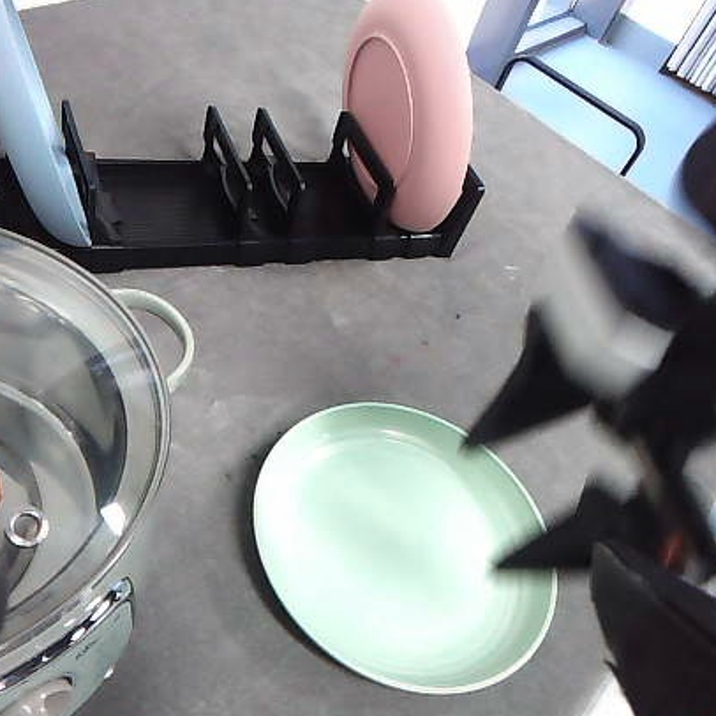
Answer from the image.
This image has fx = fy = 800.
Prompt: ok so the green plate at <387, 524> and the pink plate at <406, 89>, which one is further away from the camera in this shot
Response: It would be the pink plate.

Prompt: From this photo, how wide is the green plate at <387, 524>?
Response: I'd say 20.3 cm.

